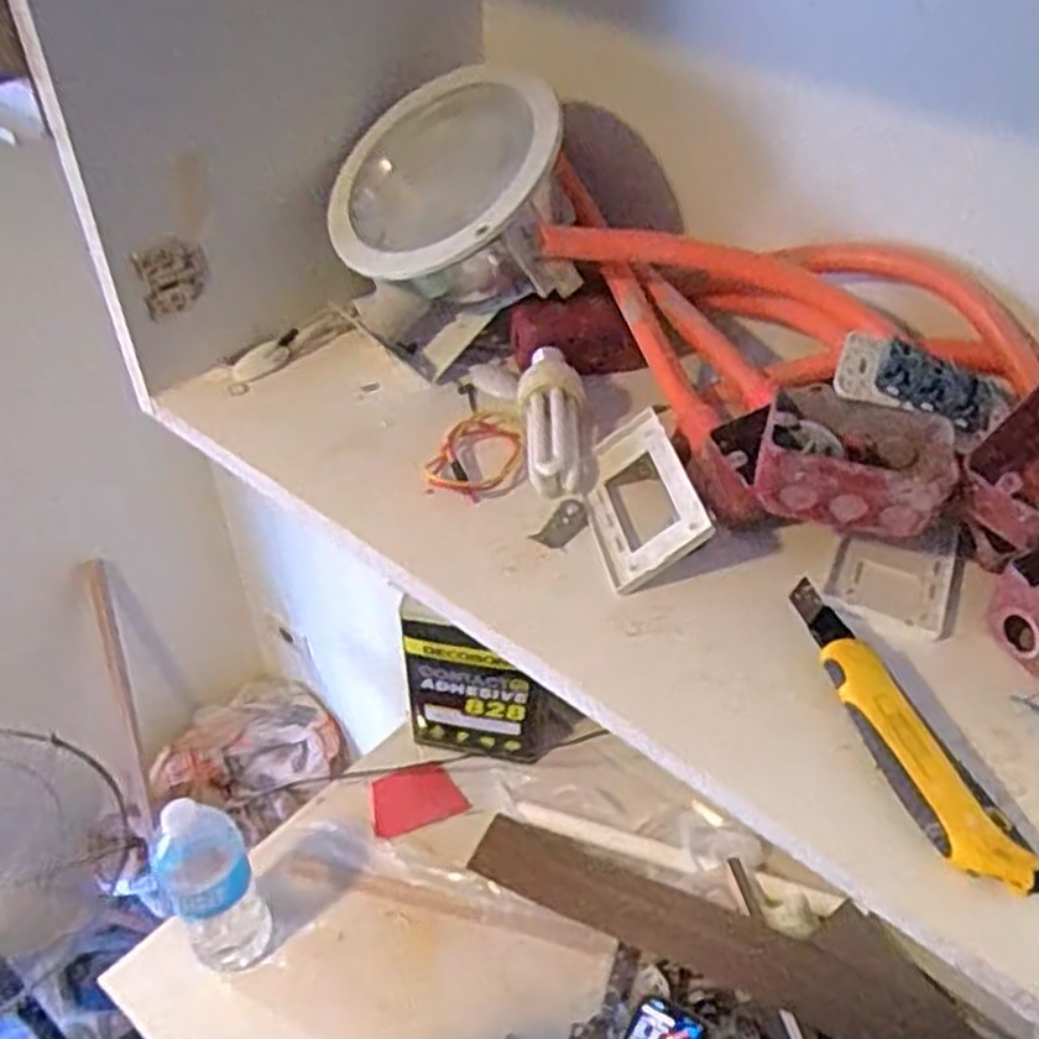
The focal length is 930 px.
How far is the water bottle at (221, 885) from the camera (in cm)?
91.4
